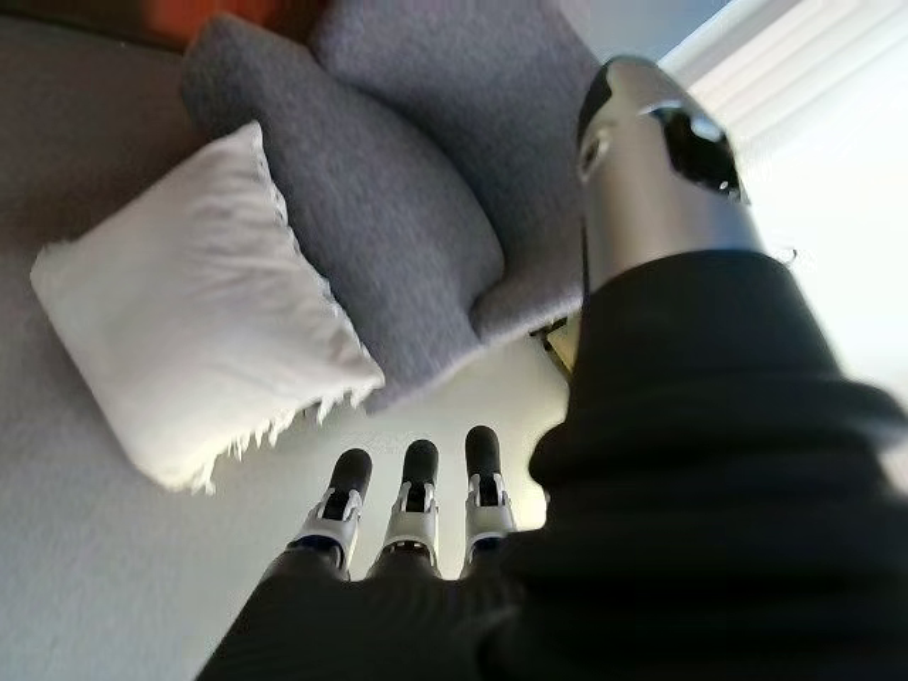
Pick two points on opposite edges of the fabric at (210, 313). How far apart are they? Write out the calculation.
Real size ~ 32.5 cm
Edge pixels: (88, 382), (305, 261)
Size in pixels = sqrt((305 - 88)**2 + (382 - 261)**2) = 248 px
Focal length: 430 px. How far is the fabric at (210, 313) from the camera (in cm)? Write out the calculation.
Distance from the camera = focal length * real size / size in pixels = 430 * 32.5 / 248 = 56.4 cm
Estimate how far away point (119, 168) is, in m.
0.85
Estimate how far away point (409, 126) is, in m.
0.96
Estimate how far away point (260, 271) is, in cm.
54.9
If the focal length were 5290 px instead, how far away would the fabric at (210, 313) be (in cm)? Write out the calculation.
Distance from the camera = focal length * real size / size in pixels = 5290 * 32.5 / 248 = 693.2 cm
